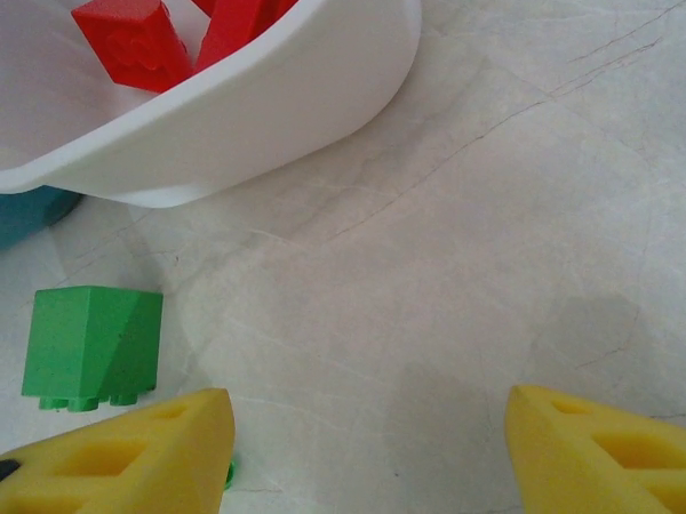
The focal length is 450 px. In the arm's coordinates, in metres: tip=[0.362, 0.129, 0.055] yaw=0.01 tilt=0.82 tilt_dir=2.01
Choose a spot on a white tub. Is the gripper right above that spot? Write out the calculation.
White tub: at (321, 73)
Spot straight below the gripper: (427, 396)
Error right in the picture ≈ -0.010 m
Error up in the picture ≈ 0.081 m
Picture right, in the arm's axes = (cos(yaw), sin(yaw)) = (cos(0.01), sin(0.01)) = (1.000, 0.010)
Picture up, in the arm's axes = (-sin(yaw), cos(yaw)) = (-0.010, 1.000)
Move = error right × picture right + error up × picture up = -0.010 × (1.000, 0.010) + 0.081 × (-0.010, 1.000) = (-0.011, 0.081) m
Target = tip + move = (0.362, 0.129) + (-0.011, 0.081) = (0.351, 0.210) m
Length of the move = √((-0.011)² + 0.081²) = 0.082 m
Lined up (within 0.02 m)? 0.082 ≥ 0.02, so no
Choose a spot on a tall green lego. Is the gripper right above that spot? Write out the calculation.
Tall green lego: at (95, 336)
Spot straight below the gripper: (427, 396)
Error right in the picture ≈ -0.110 m
Error up in the picture ≈ 0.019 m
Picture right, in the arm's axes = (cos(yaw), sin(yaw)) = (cos(0.01), sin(0.01)) = (1.000, 0.010)
Picture up, in the arm's axes = (-sin(yaw), cos(yaw)) = (-0.010, 1.000)
Move = error right × picture right + error up × picture up = -0.110 × (1.000, 0.010) + 0.019 × (-0.010, 1.000) = (-0.110, 0.018) m
Target = tip + move = (0.362, 0.129) + (-0.110, 0.018) = (0.252, 0.147) m
Length of the move = √((-0.110)² + 0.018²) = 0.111 m
Lined up (within 0.02 m)? 0.111 ≥ 0.02, so no
